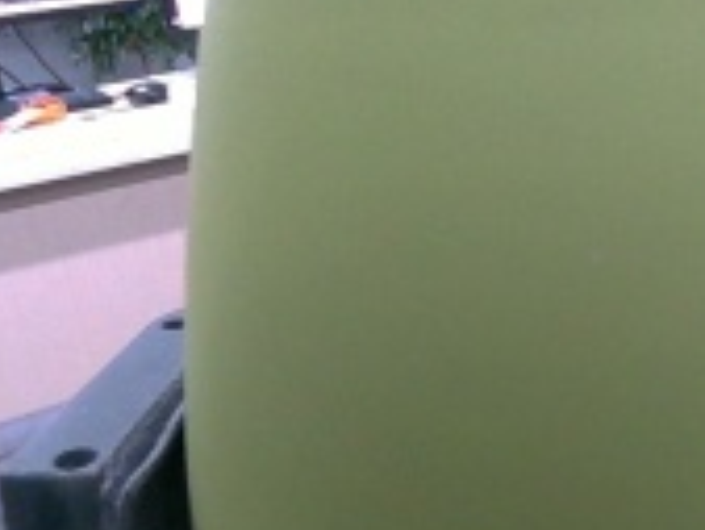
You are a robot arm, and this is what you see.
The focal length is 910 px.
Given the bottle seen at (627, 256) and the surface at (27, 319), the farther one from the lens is the surface at (27, 319).
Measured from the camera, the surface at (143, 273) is 154 cm away.
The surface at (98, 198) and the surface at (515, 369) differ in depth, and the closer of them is the surface at (515, 369).
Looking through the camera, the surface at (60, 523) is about 7 cm away.
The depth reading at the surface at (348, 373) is 6 cm.
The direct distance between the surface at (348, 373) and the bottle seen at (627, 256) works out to 2 cm.
